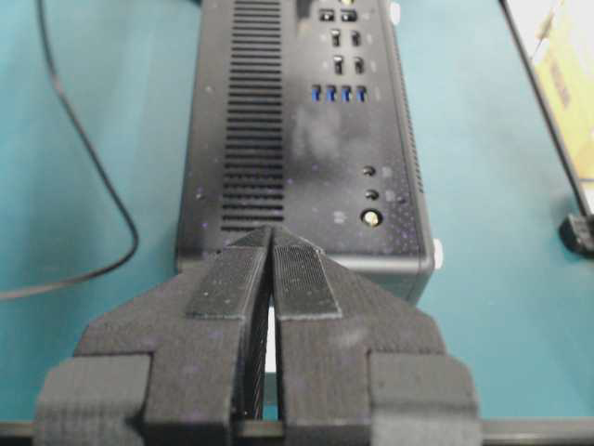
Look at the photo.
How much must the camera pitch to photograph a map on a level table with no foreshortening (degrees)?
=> 35°.
